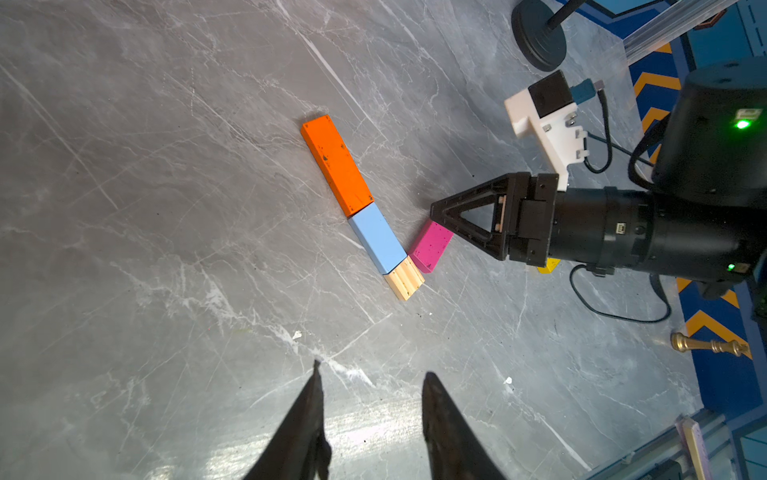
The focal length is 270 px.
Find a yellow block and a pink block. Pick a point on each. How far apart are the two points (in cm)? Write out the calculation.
Yellow block: at (403, 279), depth ≈ 26.0 cm
Pink block: at (432, 241), depth ≈ 28.9 cm
Offset in the image plane ≈ 4.9 cm
Depth offset = 28.9 − 26.0 = 2.9 cm
Total distance = √(offset in the image plane² + depth offset²) = √(4.9² + 2.9²) = 5.7 cm
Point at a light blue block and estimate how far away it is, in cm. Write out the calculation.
Pixel: (368, 224)
Edges: (360, 210), (395, 267)
Apparent size = √((395 − 360)² + (267 − 210)²) = 67 px
Actual size ≈ 6.0 cm
Depth = focal length × actual size ÷ apparent size = 270 × 6.0 ÷ 67 = 24.2 cm
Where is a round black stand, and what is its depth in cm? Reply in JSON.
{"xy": [536, 27], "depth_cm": 43.4}
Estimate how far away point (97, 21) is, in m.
0.206
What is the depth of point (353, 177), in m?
0.256
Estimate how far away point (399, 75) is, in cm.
31.9
